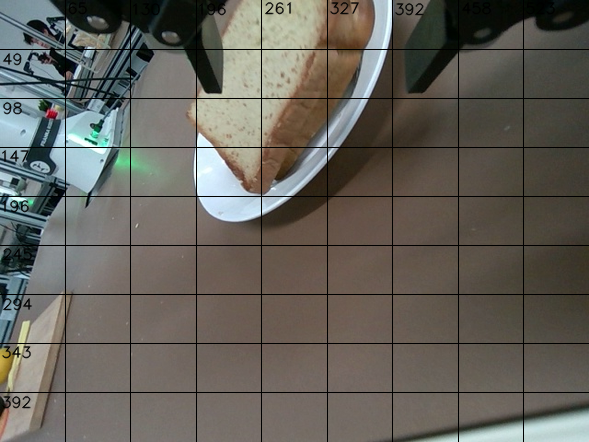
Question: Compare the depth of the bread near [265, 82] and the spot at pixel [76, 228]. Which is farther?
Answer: spot at pixel [76, 228]

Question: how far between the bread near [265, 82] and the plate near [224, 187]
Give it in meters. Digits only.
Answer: 0.099

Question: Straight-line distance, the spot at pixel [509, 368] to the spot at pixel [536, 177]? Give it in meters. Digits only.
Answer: 0.078

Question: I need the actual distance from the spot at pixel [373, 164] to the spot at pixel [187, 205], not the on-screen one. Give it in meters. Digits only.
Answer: 0.248

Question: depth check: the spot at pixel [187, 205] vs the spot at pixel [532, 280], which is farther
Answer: spot at pixel [187, 205]

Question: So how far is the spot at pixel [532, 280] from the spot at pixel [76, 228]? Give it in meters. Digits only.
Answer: 0.915

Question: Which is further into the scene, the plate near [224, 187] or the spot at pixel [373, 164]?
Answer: plate near [224, 187]

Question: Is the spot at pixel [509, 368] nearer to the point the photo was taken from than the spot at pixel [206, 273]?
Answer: yes

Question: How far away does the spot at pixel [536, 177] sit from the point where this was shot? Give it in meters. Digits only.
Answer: 0.148

